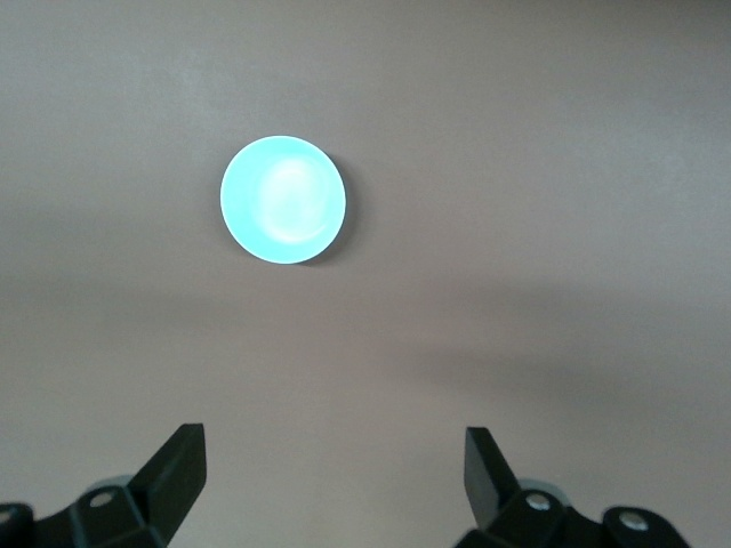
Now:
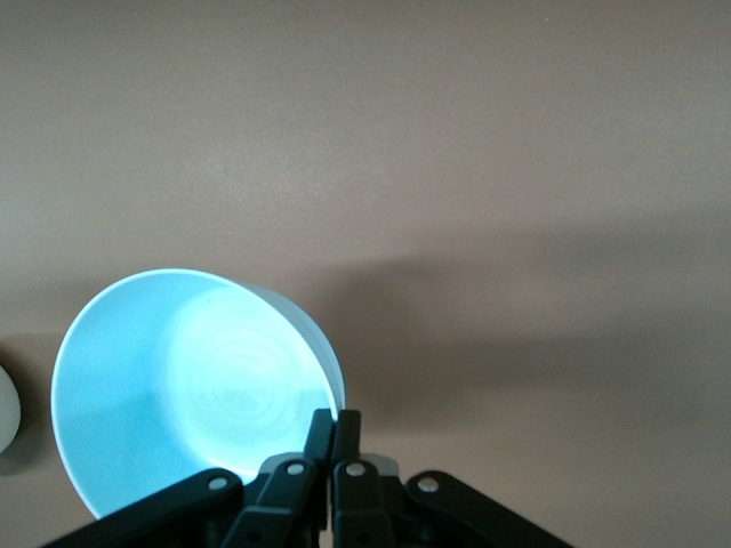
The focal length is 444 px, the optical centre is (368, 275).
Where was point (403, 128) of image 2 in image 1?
[202, 24]
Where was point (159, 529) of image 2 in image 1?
on the gripper
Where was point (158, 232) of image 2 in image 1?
[23, 52]
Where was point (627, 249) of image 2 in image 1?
[322, 134]
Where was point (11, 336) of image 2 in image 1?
out of view
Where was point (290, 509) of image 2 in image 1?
on the gripper
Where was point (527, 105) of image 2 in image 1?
[278, 29]
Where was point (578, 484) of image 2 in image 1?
[274, 281]
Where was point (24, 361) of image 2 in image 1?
out of view
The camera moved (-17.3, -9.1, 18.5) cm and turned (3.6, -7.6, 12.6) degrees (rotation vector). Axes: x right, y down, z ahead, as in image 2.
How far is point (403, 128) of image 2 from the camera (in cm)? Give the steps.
In image 1: (202, 24)
Lens distortion: small
Without the rotation = (202, 24) rotated by (-3.6, 7.6, -12.6) degrees = (226, 102)
Disparity in x = 226 - 403 = -177 px
Pixels from centre = 226 - 368 = -142 px
Depth = (focal length * move right - pixels from centre * move ahead) / disparity = (444 * (-17.3) - (-142) * 18.5) / (-177) = (-7681.2 - (-2627)) / (-177) = -5054.2 / (-177) = 28.6 cm
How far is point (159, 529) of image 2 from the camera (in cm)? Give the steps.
In image 1: it moves with the camera, so can't triangulate
Estimated depth ≈ 9.4 cm
